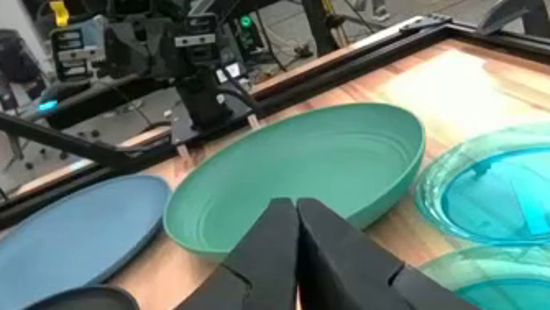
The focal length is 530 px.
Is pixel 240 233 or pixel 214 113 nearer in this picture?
pixel 240 233

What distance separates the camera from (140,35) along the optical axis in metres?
0.574

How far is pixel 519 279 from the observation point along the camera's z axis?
12.85 inches

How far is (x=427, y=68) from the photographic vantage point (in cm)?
69.6

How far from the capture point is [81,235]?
61.1cm

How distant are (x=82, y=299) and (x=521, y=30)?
0.605 meters

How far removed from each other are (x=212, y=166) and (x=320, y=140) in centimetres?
12.6

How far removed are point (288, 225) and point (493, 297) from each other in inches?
10.76

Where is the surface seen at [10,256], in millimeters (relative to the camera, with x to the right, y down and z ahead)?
(-314, 121, 624)

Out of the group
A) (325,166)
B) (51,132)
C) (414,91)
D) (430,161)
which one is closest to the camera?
(430,161)

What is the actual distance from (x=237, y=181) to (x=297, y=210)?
0.500 m

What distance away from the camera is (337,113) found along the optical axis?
1.954 ft

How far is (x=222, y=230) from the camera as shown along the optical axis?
1.680ft

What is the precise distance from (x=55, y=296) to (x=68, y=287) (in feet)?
0.140

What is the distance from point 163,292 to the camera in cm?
45.1

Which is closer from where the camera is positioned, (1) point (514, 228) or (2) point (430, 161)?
(1) point (514, 228)

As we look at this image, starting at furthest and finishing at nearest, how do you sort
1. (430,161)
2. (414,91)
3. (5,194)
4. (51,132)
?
(5,194) → (51,132) → (414,91) → (430,161)

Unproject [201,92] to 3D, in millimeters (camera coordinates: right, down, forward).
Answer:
(-104, -88, 739)

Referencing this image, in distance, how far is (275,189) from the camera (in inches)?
21.51

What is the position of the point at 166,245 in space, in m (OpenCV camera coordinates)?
(-0.107, 0.088, 0.524)

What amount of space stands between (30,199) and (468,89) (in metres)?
0.620

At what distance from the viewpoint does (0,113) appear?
708mm

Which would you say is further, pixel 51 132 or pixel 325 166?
pixel 51 132
